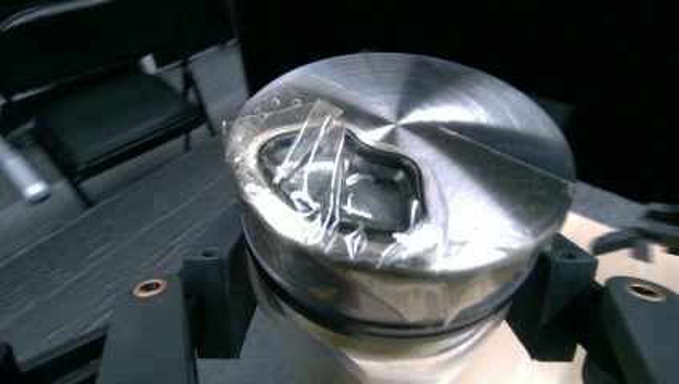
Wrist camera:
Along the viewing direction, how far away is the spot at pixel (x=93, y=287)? 40 centimetres
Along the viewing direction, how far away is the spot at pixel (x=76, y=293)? 39 centimetres
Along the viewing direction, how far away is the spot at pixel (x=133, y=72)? 118 centimetres
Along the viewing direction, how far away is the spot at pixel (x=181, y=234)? 45 centimetres
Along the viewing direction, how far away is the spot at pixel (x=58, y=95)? 109 centimetres
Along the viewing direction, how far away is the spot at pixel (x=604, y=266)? 39 centimetres
